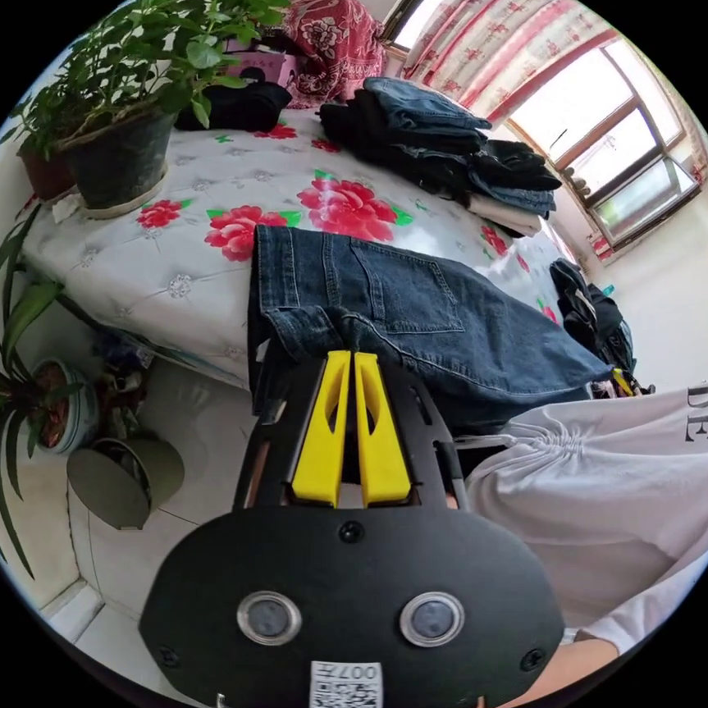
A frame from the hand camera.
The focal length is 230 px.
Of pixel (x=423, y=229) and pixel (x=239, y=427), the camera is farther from pixel (x=239, y=427).
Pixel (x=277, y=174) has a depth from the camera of 413 mm.
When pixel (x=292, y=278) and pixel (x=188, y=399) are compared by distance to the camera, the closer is pixel (x=292, y=278).
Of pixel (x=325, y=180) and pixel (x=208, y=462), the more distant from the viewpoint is pixel (x=208, y=462).
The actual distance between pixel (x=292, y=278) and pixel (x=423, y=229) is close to 420 mm.
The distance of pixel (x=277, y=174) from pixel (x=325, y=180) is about 114 mm.
